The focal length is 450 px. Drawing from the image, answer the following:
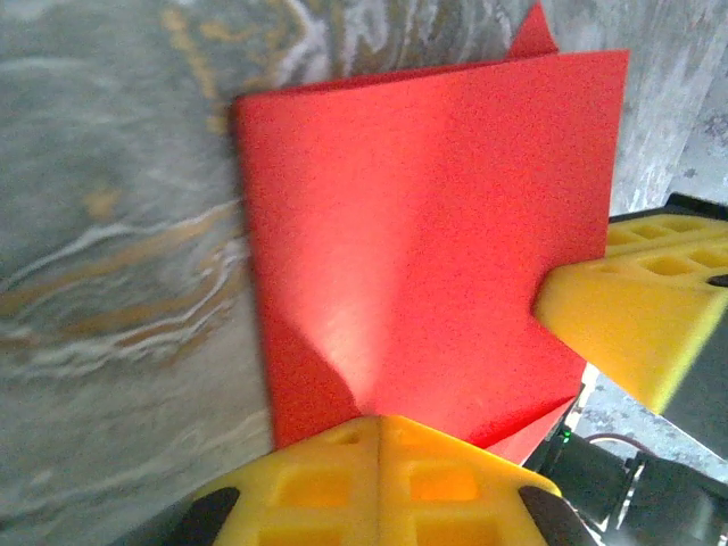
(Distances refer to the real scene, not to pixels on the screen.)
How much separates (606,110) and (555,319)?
5.1cm

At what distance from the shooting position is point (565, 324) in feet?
0.376

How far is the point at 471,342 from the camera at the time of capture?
4.08 inches

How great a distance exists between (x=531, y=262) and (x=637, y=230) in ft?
0.175

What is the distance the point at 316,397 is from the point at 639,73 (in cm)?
19.8

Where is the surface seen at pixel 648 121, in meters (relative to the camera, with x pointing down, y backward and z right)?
(-0.085, -0.247, 0.156)

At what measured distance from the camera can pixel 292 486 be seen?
0.071m

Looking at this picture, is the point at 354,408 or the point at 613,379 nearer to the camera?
the point at 354,408

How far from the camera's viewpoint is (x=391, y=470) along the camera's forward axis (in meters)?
0.067

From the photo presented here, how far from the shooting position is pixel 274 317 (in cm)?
6.1

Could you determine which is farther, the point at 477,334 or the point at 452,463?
the point at 477,334

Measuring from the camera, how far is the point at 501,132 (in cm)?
8.1

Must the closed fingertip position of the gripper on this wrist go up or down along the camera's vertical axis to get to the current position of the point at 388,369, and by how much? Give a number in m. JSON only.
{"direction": "up", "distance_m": 0.017}

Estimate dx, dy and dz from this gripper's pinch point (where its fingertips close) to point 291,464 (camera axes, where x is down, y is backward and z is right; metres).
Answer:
(-0.005, 0.022, -0.014)

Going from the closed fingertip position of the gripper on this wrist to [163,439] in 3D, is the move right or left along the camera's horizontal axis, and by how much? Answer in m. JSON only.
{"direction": "left", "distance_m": 0.027}

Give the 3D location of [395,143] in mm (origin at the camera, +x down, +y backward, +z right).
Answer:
(-18, -63, 4)

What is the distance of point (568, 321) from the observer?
0.114 m

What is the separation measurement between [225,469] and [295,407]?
13mm

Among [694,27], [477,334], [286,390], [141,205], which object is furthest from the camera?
[694,27]

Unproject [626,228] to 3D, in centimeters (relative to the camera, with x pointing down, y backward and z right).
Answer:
(-1.4, -13.6, 7.9)

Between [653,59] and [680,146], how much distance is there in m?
0.314

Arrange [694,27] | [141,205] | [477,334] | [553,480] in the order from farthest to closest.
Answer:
[553,480]
[694,27]
[477,334]
[141,205]

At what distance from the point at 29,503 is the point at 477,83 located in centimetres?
8.0

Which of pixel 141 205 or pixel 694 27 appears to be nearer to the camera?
pixel 141 205

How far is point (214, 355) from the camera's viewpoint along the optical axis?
0.186 feet

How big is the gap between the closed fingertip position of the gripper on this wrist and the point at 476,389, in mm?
33

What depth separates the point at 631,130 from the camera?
0.218 meters
